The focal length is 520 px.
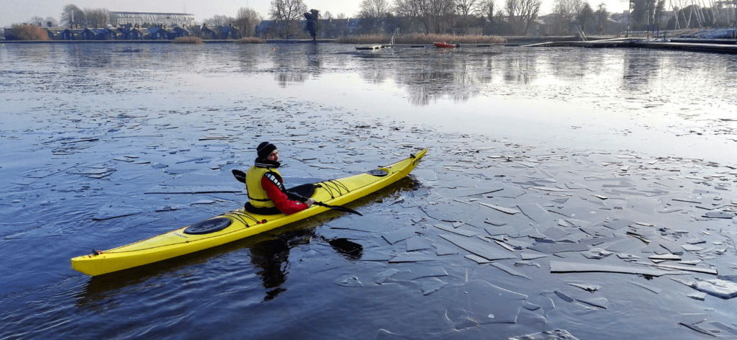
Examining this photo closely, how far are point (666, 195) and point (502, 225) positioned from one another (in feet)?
7.95

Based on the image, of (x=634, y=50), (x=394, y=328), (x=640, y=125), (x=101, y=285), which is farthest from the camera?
(x=634, y=50)

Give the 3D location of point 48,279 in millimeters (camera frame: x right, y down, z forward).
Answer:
(-2905, 997, 4723)

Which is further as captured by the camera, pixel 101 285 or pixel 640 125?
pixel 640 125

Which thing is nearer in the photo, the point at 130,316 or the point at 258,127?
the point at 130,316

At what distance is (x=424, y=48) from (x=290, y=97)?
1481 inches

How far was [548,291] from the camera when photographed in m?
4.43

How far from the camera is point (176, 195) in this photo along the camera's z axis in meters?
6.95

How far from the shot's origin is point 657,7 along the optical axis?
74.2 meters

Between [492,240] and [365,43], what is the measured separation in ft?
208

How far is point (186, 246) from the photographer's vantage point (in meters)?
5.16

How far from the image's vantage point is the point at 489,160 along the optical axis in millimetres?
8453

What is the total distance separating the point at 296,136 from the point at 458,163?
3.63 metres

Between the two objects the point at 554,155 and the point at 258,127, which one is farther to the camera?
the point at 258,127

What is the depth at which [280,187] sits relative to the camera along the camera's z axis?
18.9 feet

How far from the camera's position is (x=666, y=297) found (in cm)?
428

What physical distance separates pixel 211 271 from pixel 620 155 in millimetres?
6812

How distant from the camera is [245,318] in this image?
13.6 feet

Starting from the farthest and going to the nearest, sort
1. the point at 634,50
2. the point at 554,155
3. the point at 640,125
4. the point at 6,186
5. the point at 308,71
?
the point at 634,50 > the point at 308,71 > the point at 640,125 > the point at 554,155 > the point at 6,186

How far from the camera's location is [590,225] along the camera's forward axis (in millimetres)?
5777

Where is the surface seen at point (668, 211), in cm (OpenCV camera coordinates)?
(352, 48, 609)

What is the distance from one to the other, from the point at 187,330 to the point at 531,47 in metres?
54.6

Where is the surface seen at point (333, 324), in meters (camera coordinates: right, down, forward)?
(-0.27, 1.19, 4.02)
